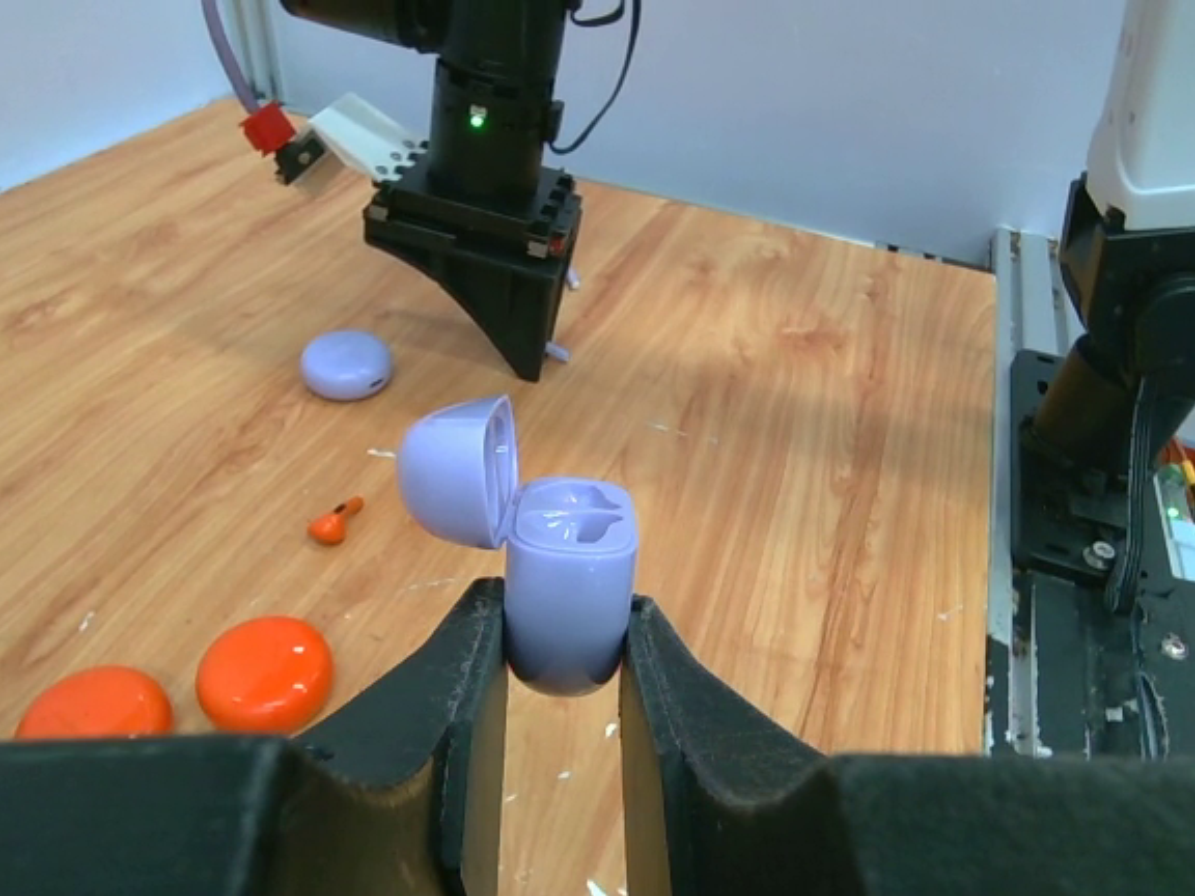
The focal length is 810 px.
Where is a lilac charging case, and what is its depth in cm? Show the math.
Location: (567, 529)
Edges: (457, 407), (619, 657)
Apparent span = √((619 - 457)² + (657 - 407)²) = 298 px
Physical span ≈ 4.6 cm
Distance = focal length · physical span / apparent span = 810 · 4.6 / 298 = 12.5 cm
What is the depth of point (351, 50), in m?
0.790
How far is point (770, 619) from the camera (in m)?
0.355
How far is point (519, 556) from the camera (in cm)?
12.0
